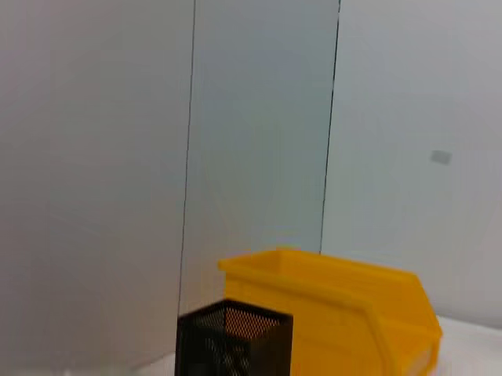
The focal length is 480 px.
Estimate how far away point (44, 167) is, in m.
0.40
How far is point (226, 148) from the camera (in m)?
0.62
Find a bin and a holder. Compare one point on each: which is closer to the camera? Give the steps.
Bin: pixel (337, 314), depth ~ 45.9 cm
Holder: pixel (233, 341), depth ~ 35.8 cm
Depths: 35.8 < 45.9
Closer to the camera: holder
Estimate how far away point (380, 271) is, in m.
0.56
